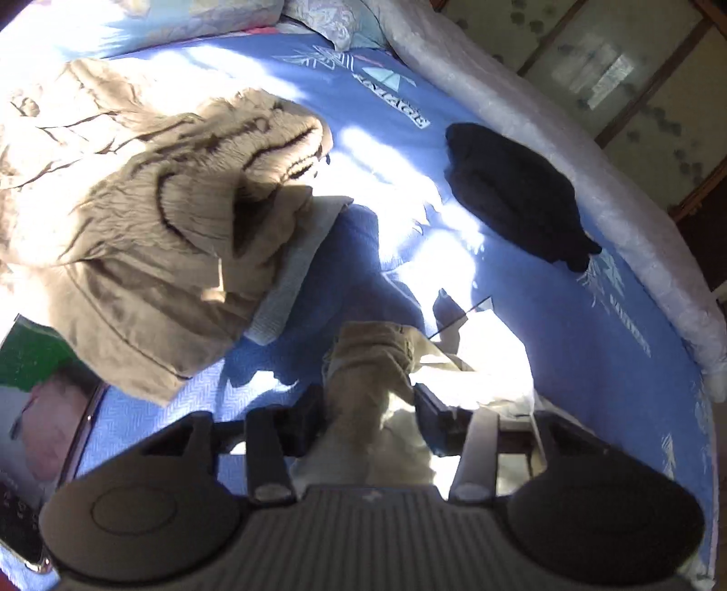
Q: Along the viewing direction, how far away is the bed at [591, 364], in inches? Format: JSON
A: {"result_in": 13.7}
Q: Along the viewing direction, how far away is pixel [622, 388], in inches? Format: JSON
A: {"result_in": 14.5}
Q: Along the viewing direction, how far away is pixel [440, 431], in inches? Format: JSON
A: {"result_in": 4.1}
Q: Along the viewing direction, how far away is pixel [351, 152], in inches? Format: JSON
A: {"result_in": 13.1}
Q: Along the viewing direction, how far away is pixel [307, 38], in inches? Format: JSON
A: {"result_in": 20.3}
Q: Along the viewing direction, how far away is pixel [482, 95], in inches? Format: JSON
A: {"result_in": 25.3}
